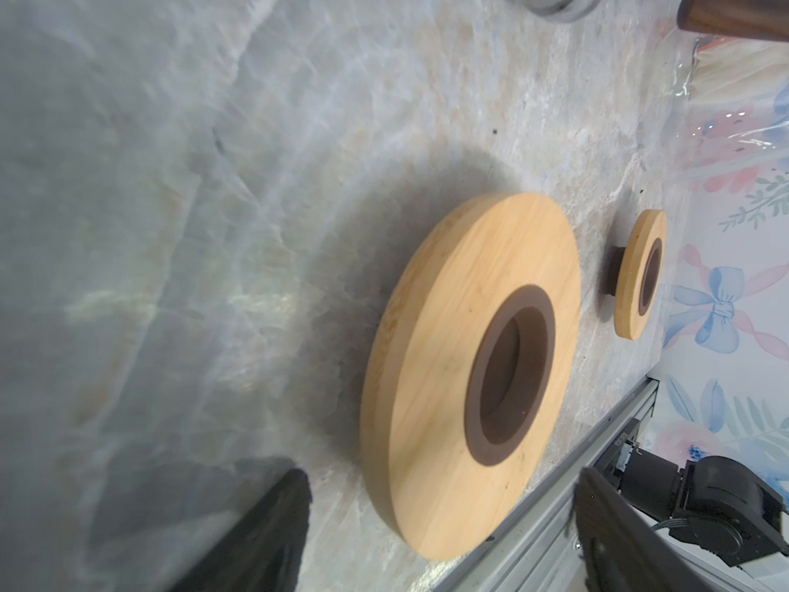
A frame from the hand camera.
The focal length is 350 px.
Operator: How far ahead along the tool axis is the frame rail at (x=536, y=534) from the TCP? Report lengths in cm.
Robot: About 9.2cm.
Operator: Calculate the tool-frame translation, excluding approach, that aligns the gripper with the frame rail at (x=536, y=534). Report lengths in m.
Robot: It's 0.071m right and 0.182m down in the gripper's frame.
